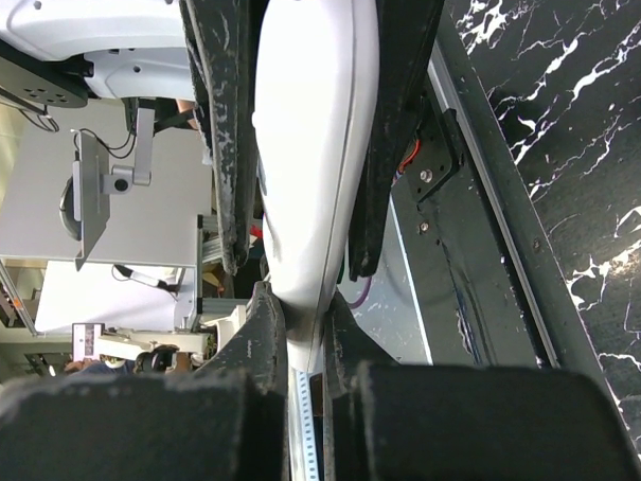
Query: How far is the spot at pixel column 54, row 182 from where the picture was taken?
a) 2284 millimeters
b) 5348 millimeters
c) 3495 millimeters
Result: a) 2284 millimeters
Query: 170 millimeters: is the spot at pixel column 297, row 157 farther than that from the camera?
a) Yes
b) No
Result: b) No
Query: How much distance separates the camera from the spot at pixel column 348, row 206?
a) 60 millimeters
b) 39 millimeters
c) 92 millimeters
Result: c) 92 millimeters
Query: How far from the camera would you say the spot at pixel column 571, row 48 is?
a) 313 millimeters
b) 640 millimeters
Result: a) 313 millimeters
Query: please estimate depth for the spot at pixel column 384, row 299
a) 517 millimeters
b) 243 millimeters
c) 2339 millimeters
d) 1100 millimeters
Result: a) 517 millimeters
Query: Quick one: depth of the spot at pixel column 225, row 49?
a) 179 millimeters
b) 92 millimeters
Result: b) 92 millimeters
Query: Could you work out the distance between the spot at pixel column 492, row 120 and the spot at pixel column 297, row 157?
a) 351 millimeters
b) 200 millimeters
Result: a) 351 millimeters
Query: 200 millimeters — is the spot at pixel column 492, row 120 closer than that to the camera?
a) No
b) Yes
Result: a) No
